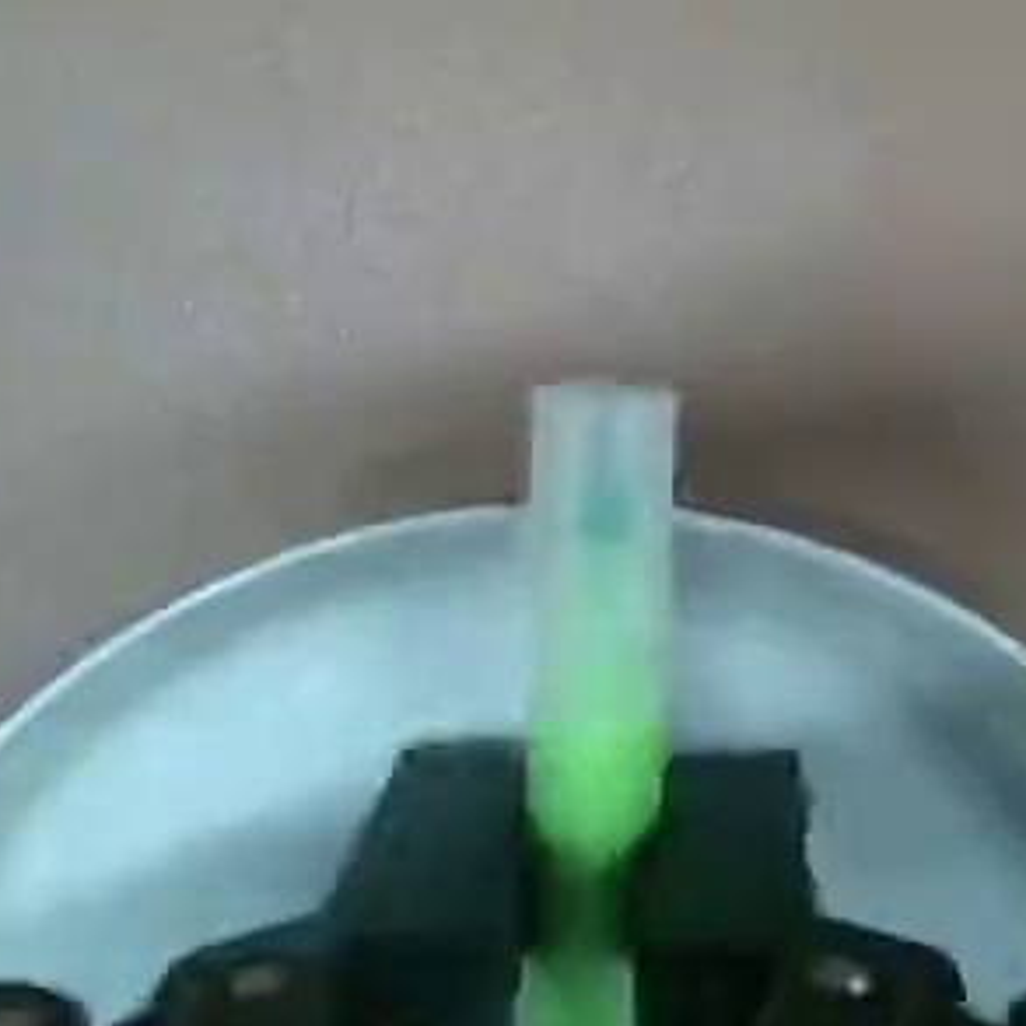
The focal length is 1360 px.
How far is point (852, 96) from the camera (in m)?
0.18
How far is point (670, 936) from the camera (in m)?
0.12
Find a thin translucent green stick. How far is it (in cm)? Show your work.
Location: (597, 632)
Edges: (522, 801), (659, 806)
Span in pixels = √((659 - 522)² + (806 - 801)²) = 137 px
Actual span ≈ 1.4 cm
Distance from the camera = focal length × actual span / span in pixels = 1360 × 1.4 / 137 = 13.9 cm
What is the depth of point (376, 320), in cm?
17.4
